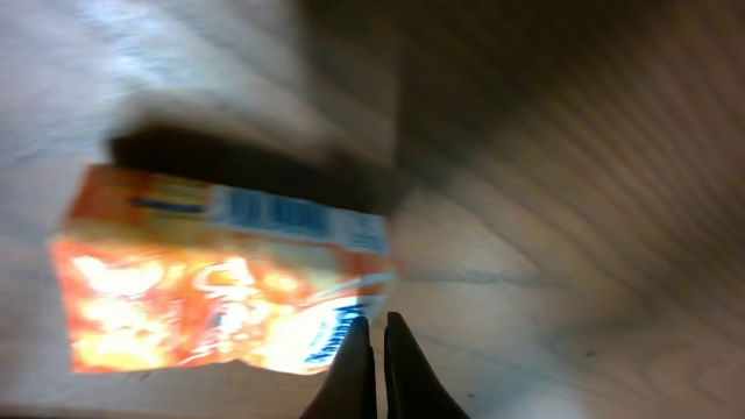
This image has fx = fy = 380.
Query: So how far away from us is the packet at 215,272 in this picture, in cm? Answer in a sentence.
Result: Relative to the camera, the packet at 215,272 sits at a depth of 8.0 cm.
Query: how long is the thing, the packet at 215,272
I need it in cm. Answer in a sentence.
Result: The object referred to as the packet at 215,272 is roughly 7.1 cm long.
